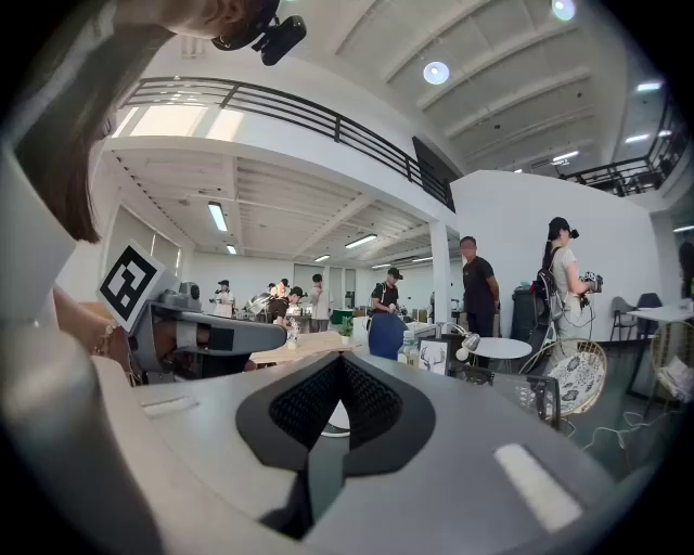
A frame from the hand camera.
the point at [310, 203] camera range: 284 cm
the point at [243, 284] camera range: 490 cm
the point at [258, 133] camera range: 126 cm
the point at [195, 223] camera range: 322 cm
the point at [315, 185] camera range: 235 cm
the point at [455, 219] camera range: 331 cm
